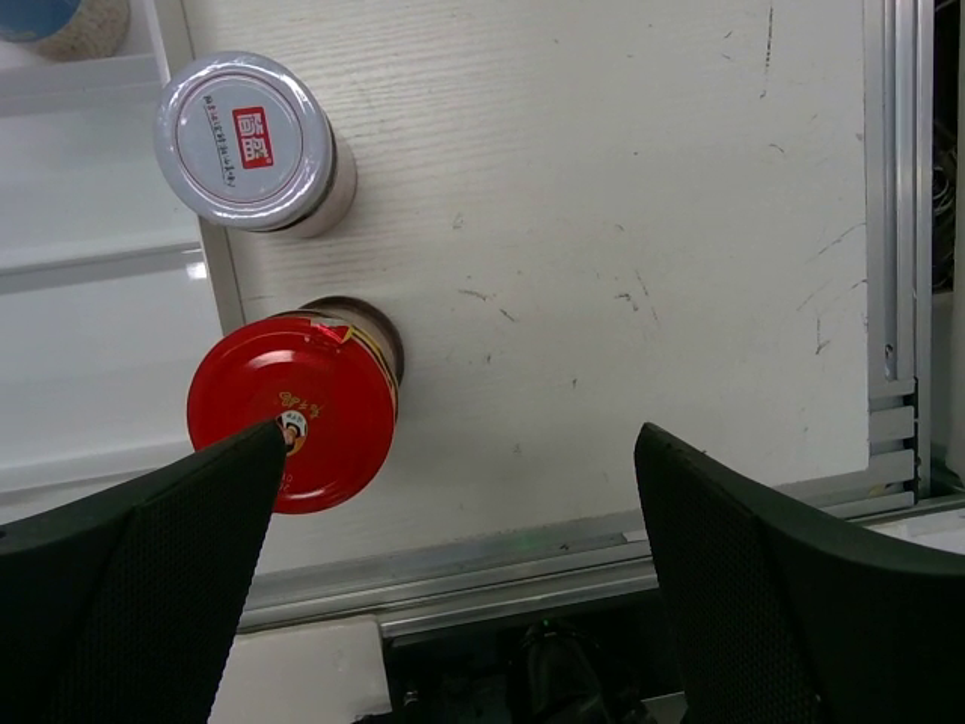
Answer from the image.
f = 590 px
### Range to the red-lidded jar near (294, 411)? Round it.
19 centimeters

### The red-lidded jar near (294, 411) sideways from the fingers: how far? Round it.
Left by 5 centimeters

